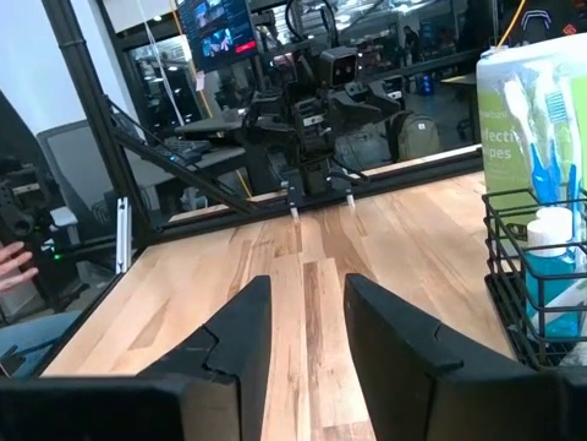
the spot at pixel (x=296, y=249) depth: 60.8 cm.
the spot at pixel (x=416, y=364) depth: 6.4 cm.
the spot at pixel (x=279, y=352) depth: 39.0 cm.
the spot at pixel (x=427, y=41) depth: 369.5 cm.
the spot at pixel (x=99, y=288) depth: 64.8 cm.
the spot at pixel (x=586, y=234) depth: 32.3 cm.
